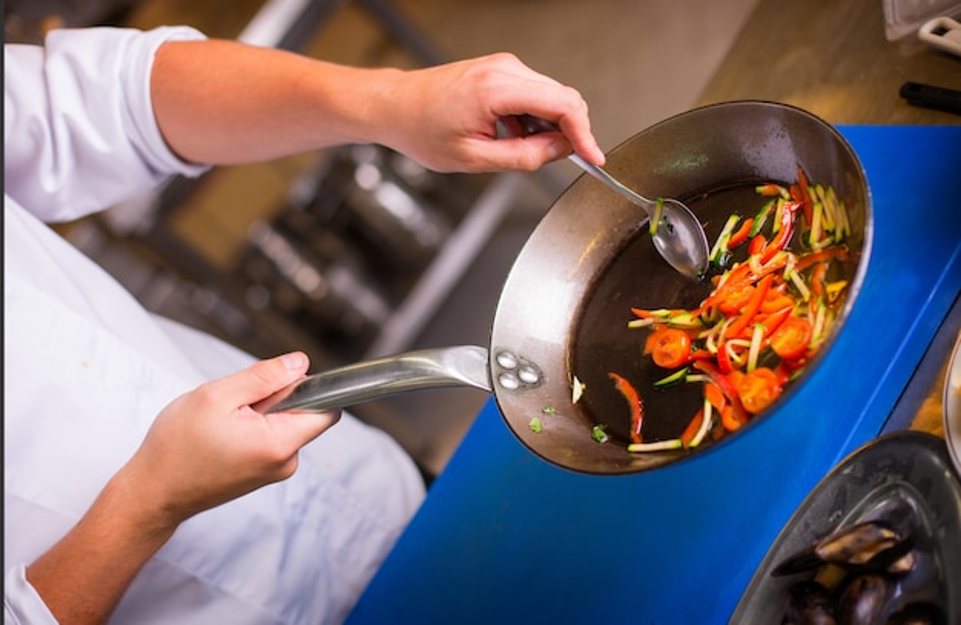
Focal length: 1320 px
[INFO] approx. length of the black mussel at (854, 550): 8.0 centimeters
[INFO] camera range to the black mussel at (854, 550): 73.3 centimeters
